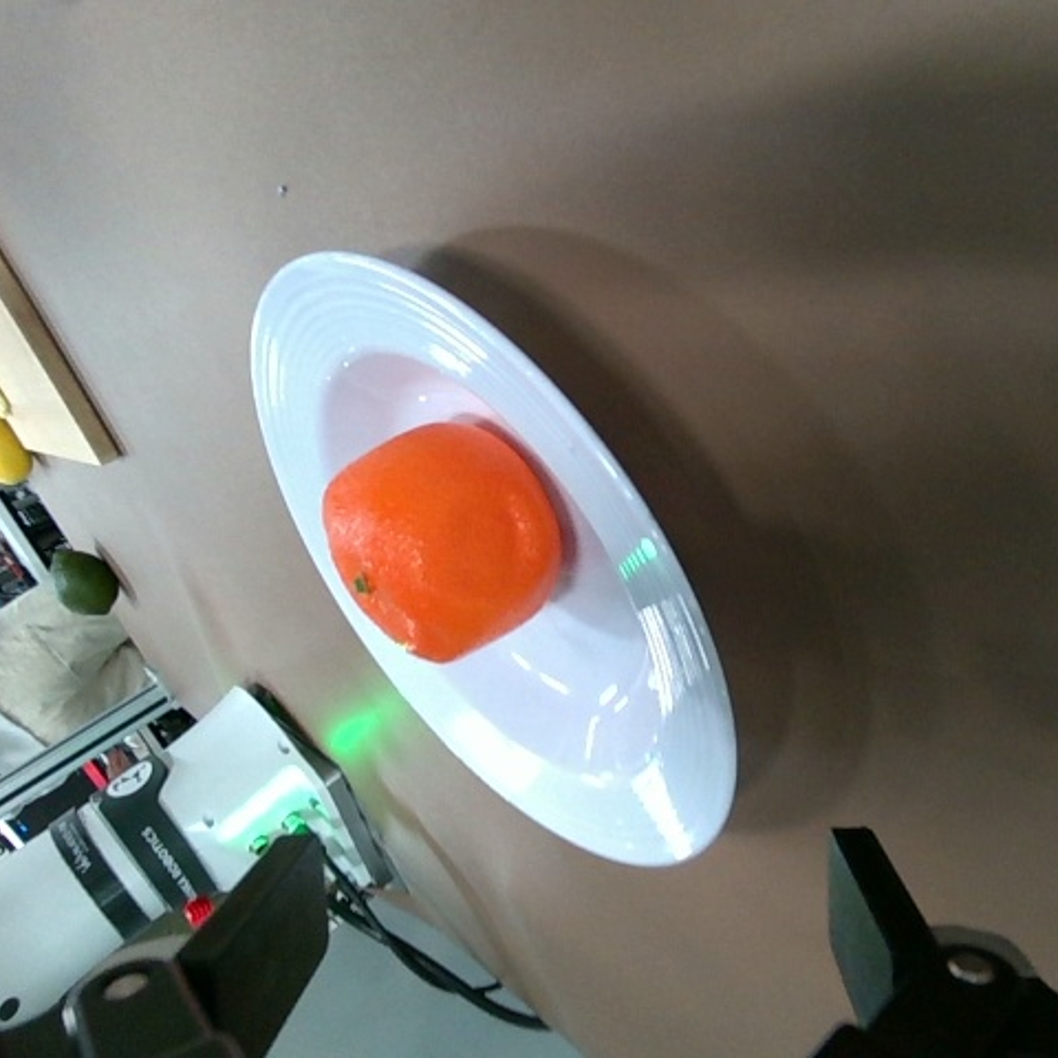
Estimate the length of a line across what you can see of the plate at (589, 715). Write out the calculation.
True span ≈ 20.4 cm
Opposite edges: (287, 268), (702, 849)
Span in pixels = √((702 - 287)² + (849 - 268)²) = 714 px
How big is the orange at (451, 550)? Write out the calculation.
True span ≈ 6.6 cm
Opposite edges: (395, 437), (495, 638)
Span in pixels = √((495 - 395)² + (638 - 437)²) = 225 px
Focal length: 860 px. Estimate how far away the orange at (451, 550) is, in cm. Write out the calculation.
Depth = focal length × true span / span in pixels = 860 × 6.6 / 225 = 25.2 cm
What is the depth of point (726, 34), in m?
0.156
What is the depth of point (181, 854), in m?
0.670
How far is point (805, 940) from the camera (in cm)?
30.2
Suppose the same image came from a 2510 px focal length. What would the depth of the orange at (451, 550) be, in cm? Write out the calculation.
Depth = focal length × true span / span in pixels = 2510 × 6.6 / 225 = 73.6 cm
